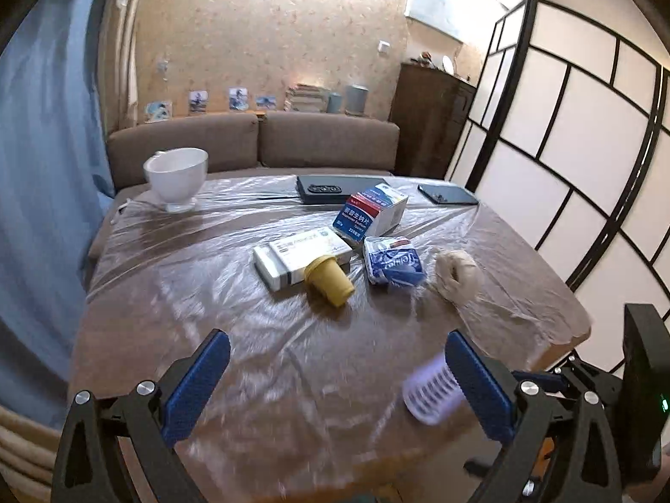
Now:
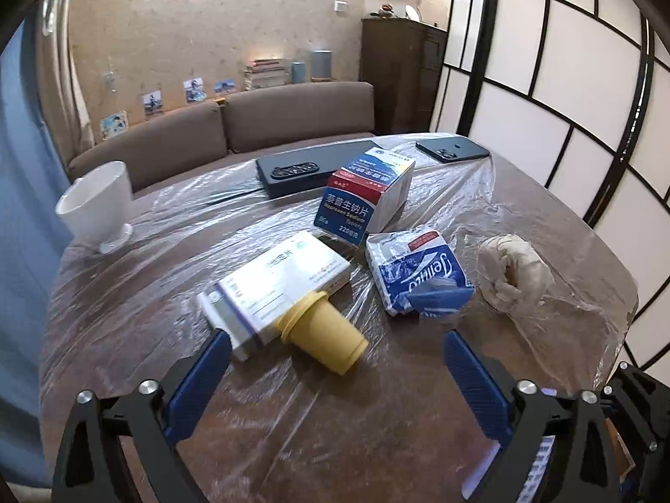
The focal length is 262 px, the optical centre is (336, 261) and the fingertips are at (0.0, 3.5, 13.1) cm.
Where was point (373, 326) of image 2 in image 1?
[359, 288]
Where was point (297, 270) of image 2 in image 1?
[318, 245]
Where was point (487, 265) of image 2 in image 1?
[440, 266]
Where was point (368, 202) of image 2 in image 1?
[370, 216]
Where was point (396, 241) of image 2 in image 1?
[383, 242]
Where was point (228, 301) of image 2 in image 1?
[274, 253]
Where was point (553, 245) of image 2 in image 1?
[508, 274]
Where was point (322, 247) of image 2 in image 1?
[336, 237]
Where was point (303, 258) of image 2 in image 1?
[323, 240]
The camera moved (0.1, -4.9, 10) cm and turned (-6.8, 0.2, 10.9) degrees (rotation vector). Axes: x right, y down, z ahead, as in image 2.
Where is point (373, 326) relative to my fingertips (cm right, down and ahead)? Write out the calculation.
Same point in image 1: (359, 288)
Lens distortion: small
Corrected for the turn = (359, 288) rotated by (6.8, -0.2, -10.9) degrees = (360, 252)
Shift in y = 252 − 326 = -74 px
Pixels from centre = 252 − 261 = -9 px
Depth = (focal length × move down − pixels from centre × move ahead) ÷ shift = (262 × (-4.9) − (-9) × 10) ÷ (-74) = (-1283.8 − (-90)) ÷ (-74) = -1193.8 ÷ (-74) = 16.1 cm
Right of the camera = (x − centre x) × depth ÷ focal length = (373 − 336) × 16.1 ÷ 262 = 2.3 cm
Down from the camera = (y − centre y) × depth ÷ focal length = (326 − 261) × 16.1 ÷ 262 = 4.0 cm
From the fingertips = (right, down, depth) − fingertips = (2.3, 4.0, 16.1) − (0.0, 3.5, 13.1) = (2.3, 0.5, 3.0) cm
Is that point where the fingertips would close? no
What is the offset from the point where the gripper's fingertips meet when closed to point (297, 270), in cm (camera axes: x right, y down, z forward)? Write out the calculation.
Same point in image 1: (318, 245)
Lens distortion: small
Corrected for the turn = (318, 245) rotated by (6.8, -0.2, -10.9) degrees = (311, 217)
Shift in y = 217 − 270 = -53 px
Pixels from centre = 217 − 261 = -44 px
Depth = (focal length × move down − pixels from centre × move ahead) ÷ shift = (262 × (-4.9) − (-44) × 10) ÷ (-53) = (-1283.8 − (-440)) ÷ (-53) = -843.8 ÷ (-53) = 15.9 cm
Right of the camera = (x − centre x) × depth ÷ focal length = (297 − 336) × 15.9 ÷ 262 = -2.4 cm
Down from the camera = (y − centre y) × depth ÷ focal length = (270 − 261) × 15.9 ÷ 262 = 0.5 cm
From the fingertips = (right, down, depth) − fingertips = (-2.4, 0.5, 15.9) − (0.0, 3.5, 13.1) = (-2.4, -3.0, 2.8) cm
Is that point where the fingertips would close? no
